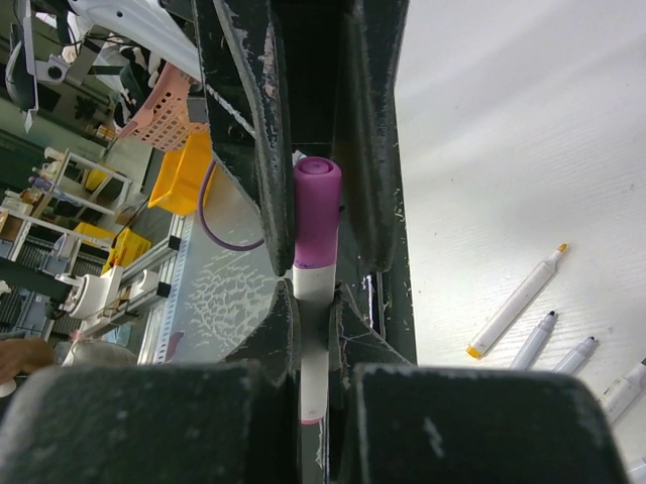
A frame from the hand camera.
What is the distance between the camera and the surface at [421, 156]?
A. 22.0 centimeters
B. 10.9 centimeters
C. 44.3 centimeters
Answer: C.
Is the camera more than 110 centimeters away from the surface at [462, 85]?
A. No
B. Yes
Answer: A.
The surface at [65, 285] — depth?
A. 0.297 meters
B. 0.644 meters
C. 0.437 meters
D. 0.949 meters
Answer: D.
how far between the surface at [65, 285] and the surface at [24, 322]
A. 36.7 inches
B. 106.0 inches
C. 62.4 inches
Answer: B.
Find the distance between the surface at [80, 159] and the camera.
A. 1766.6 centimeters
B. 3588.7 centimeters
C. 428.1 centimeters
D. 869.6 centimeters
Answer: C.
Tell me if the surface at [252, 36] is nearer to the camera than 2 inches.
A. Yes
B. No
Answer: B.
